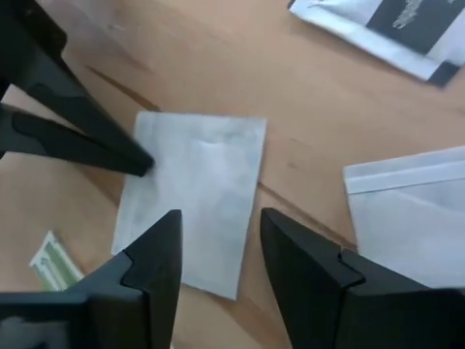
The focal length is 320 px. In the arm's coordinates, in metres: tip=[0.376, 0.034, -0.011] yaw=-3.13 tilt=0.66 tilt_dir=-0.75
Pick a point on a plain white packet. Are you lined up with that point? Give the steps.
Plain white packet: at (204, 146)
Spot straight below the gripper: (231, 227)
Error right in the picture ≈ -0.010 m
Error up in the picture ≈ 0.029 m
Picture right, in the arm's axes = (cos(yaw), sin(yaw)) = (cos(-3.13), sin(-3.13)) = (-1.000, -0.012)
Picture up, in the arm's axes = (-sin(yaw), cos(yaw)) = (0.012, -1.000)
Move = error right * picture right + error up * picture up = -0.010 * (-1.000, -0.012) + 0.029 * (0.012, -1.000) = (0.010, -0.029) m
Target = tip + move = (0.376, 0.034) + (0.010, -0.029) = (0.386, 0.005) m
Distance to move = sqrt(0.010^2 + (-0.029)^2) = 0.031 m
Lined up (within 0.02 m)? 0.031 >= 0.02, so no
